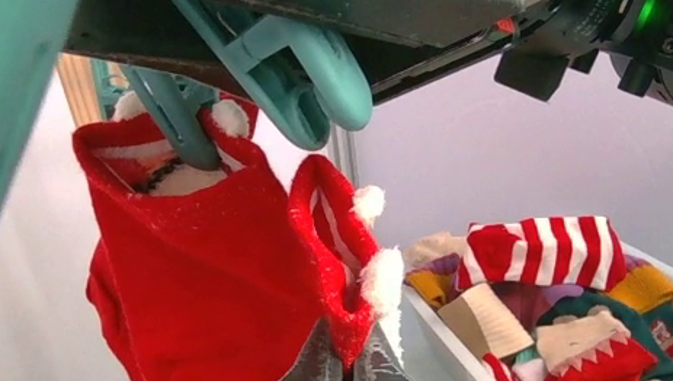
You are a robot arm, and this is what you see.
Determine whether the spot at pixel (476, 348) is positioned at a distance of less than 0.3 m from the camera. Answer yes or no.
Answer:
no
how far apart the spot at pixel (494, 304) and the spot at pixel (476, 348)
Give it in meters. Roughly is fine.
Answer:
0.05 m
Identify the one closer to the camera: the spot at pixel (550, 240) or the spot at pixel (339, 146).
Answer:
the spot at pixel (550, 240)
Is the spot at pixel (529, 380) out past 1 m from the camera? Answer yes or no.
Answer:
no
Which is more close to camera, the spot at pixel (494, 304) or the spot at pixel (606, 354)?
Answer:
the spot at pixel (606, 354)
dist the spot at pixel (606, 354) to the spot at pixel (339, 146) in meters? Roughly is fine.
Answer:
0.52 m
